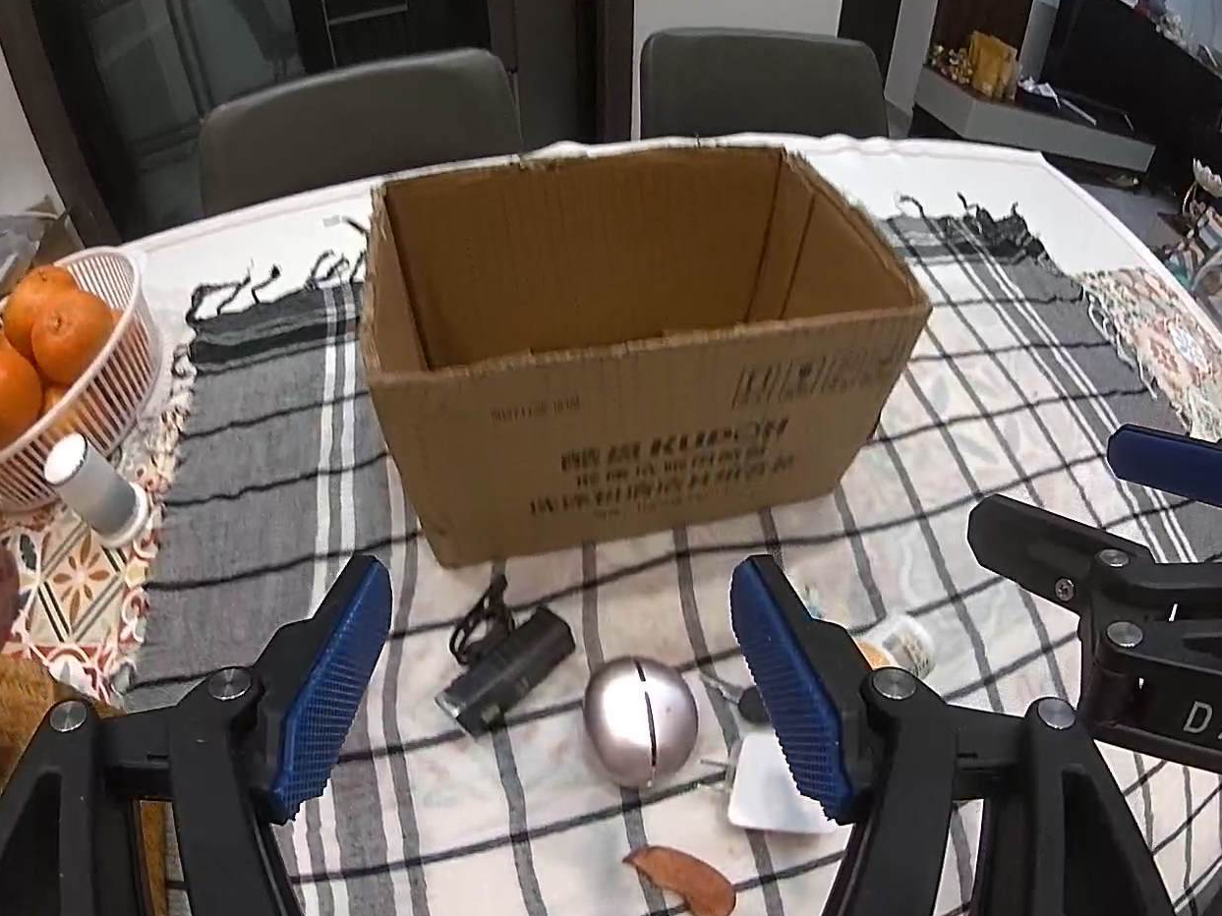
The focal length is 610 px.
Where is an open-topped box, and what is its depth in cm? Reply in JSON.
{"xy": [647, 372], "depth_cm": 21.4}
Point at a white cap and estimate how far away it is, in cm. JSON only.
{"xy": [96, 485], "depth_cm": 29.4}
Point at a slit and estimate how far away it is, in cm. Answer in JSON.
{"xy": [652, 731], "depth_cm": 23.2}
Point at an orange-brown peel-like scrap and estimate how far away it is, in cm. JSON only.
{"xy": [686, 883], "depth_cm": 19.9}
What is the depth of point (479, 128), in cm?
60.6
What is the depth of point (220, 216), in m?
0.59
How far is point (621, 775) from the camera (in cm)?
22.7
